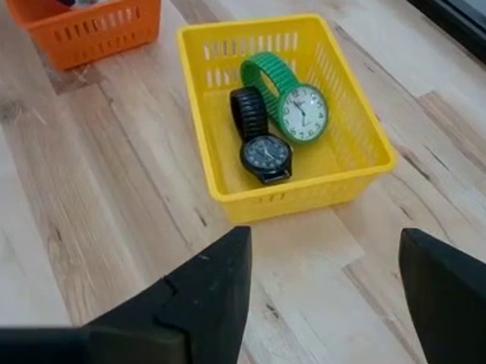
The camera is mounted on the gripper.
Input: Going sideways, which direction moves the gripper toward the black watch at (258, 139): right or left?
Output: Left.
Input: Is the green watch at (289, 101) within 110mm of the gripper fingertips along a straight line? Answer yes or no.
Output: No.
